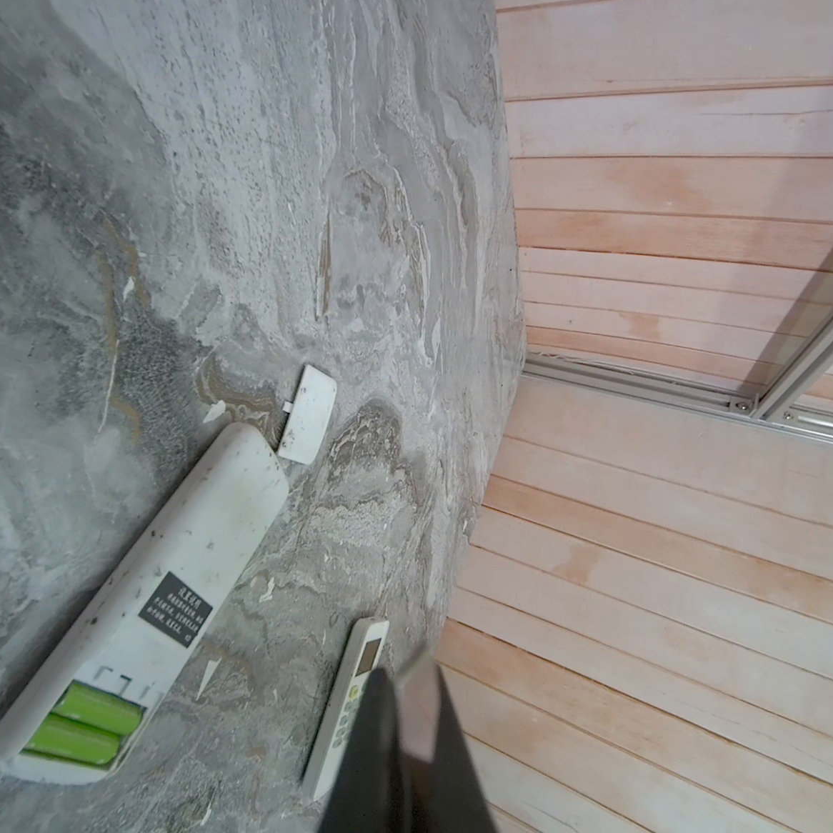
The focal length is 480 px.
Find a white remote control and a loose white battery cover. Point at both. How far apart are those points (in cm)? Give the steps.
White remote control: pixel (183, 563), depth ≈ 18.9 cm
Loose white battery cover: pixel (308, 413), depth ≈ 26.4 cm
Offset in the image plane ≈ 6.6 cm
Depth offset = 26.4 - 18.9 = 7.5 cm
Straight-line distance = √(offset in the image plane² + depth offset²) = √(6.6² + 7.5²) = 10.0 cm
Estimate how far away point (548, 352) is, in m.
0.871
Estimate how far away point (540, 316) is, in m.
0.782
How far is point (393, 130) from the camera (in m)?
0.287
